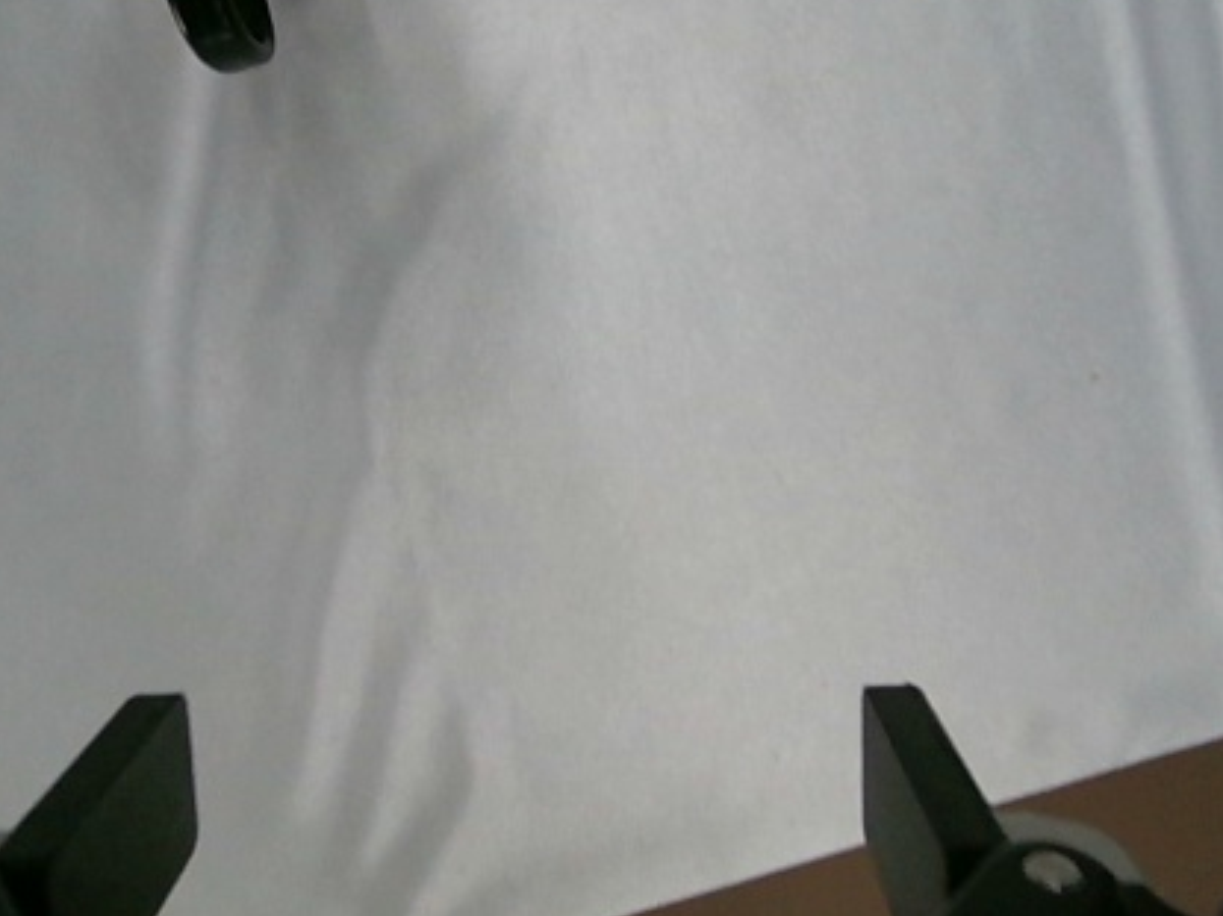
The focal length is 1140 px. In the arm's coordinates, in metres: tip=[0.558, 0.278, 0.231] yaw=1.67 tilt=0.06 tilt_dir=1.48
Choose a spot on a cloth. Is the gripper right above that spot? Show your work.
Cloth: at (720, 298)
Spot straight below the gripper: (524, 377)
Offset right in the image ≈ 0.069 m
Offset up in the image ≈ 0.025 m
Image right, in the arm's axes = (cos(yaw), sin(yaw)) = (cos(1.67), sin(1.67)) = (-0.099, 0.995)
Image up, in the arm's axes = (-sin(yaw), cos(yaw)) = (-0.995, -0.099)
Move = offset right × image right + offset up × image up = 0.069 × (-0.099, 0.995) + 0.025 × (-0.995, -0.099) = (-0.032, 0.066) m
Goal = tip + move = (0.558, 0.278) + (-0.032, 0.066) = (0.526, 0.344) m
Length of the move = √((-0.032)² + 0.066²) = 0.073 m
Lined up (within 0.02 m)? 0.073 ≥ 0.02, so no
